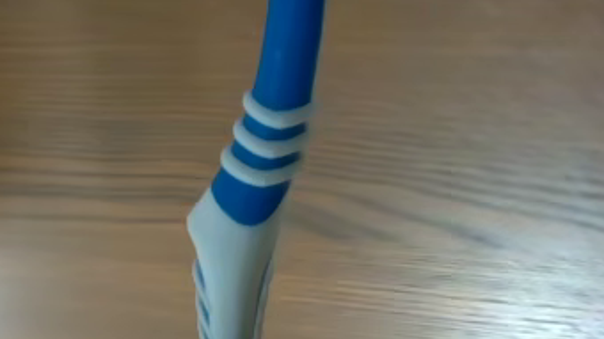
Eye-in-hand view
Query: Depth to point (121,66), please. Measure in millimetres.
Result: 197 mm.
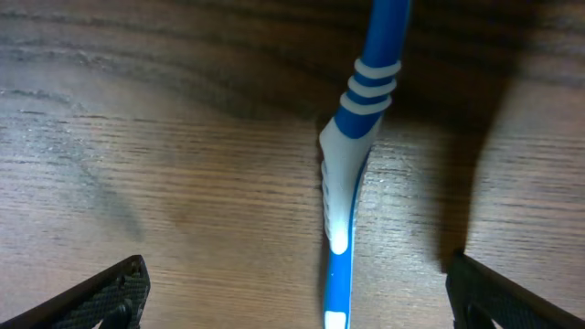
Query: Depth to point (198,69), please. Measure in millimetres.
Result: 68 mm.
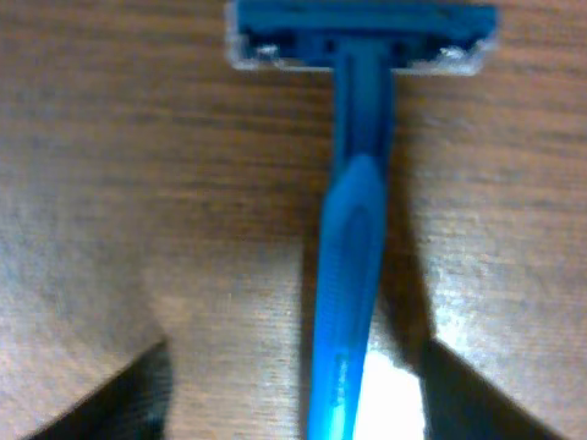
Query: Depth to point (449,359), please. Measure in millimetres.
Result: 92 mm.
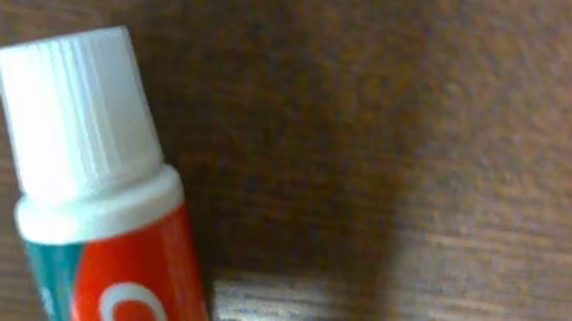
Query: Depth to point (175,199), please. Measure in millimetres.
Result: 69 mm.
